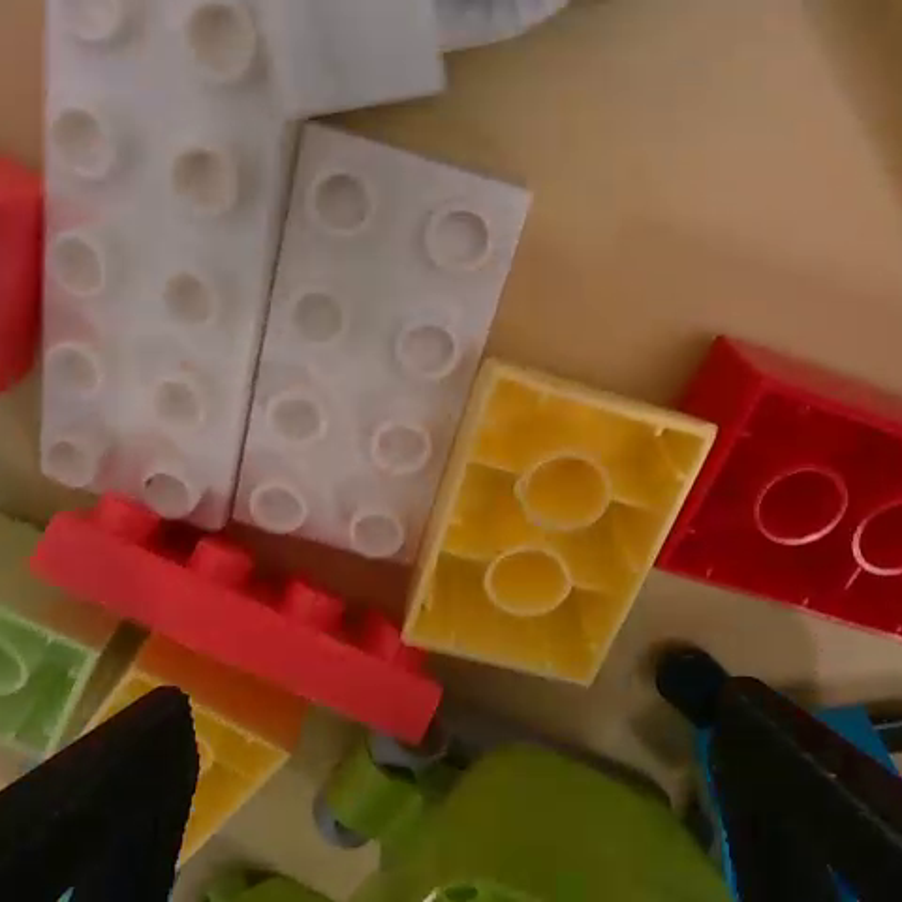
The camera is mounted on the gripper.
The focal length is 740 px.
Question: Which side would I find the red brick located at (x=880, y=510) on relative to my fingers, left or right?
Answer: Should be right.

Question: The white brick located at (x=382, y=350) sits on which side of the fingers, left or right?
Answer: The answer is left.

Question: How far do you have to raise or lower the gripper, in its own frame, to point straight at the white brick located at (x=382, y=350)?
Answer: Go 1.6 in up.

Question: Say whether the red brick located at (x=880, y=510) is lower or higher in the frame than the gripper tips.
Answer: In the frame, the red brick located at (x=880, y=510) appears higher than the gripper tips.

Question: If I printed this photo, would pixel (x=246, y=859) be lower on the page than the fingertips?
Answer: Yes.

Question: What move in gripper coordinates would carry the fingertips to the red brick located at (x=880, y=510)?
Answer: It's 2.4 in right, 0.8 in up and 0.8 in forward in the gripper's frame.

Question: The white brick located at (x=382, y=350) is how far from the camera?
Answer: About 4.2 in from the camera.

